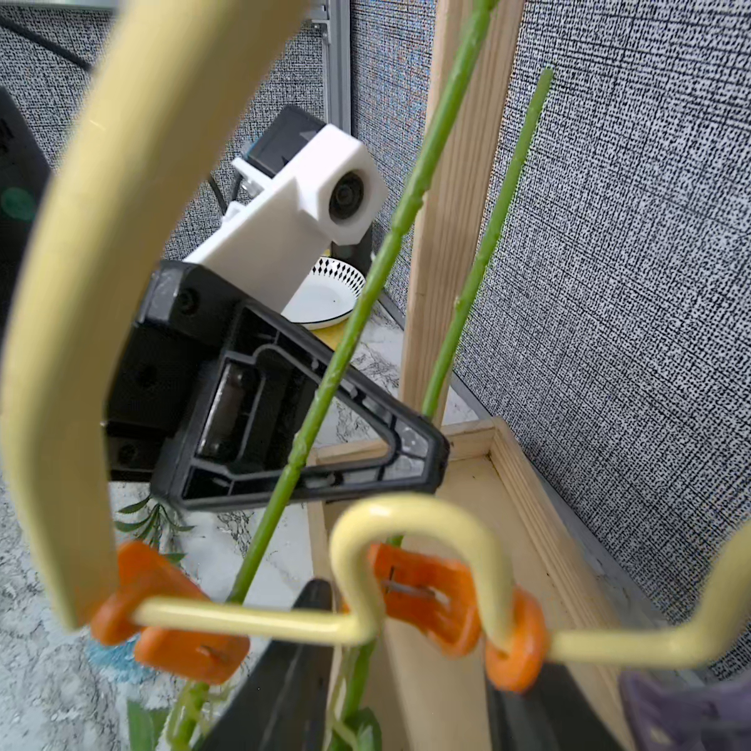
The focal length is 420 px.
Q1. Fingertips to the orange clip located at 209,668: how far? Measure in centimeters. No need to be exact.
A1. 5

